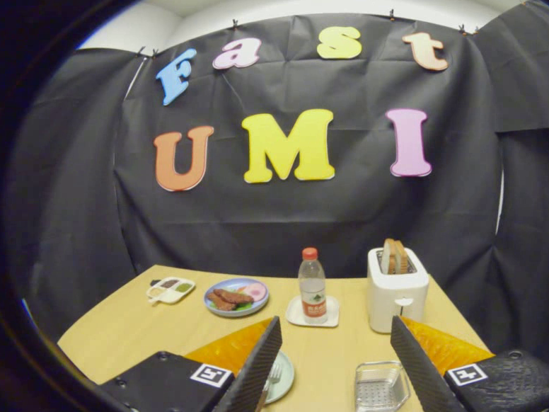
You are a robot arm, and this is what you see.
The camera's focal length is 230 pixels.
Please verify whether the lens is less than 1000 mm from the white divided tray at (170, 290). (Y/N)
Y
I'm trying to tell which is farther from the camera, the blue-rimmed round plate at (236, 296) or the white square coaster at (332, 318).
the blue-rimmed round plate
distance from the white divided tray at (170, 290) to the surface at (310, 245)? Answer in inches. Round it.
22 in
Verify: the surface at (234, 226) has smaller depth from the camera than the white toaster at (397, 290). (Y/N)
N
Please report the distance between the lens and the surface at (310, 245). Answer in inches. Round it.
33 in
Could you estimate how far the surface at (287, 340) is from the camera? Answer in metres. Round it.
0.43 m
